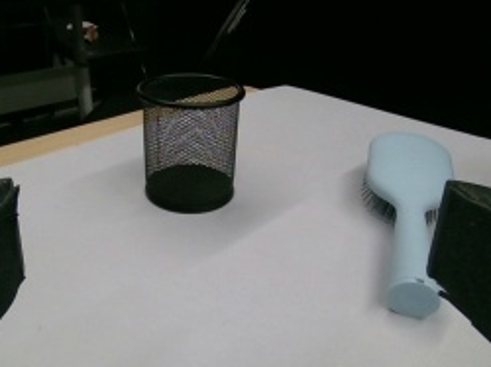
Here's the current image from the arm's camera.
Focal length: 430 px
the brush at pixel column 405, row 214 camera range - 32.0cm
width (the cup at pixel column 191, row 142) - 7.7cm
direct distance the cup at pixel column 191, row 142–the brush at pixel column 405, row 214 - 17.2cm
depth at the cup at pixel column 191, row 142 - 33.7cm
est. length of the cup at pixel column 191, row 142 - 12.7cm
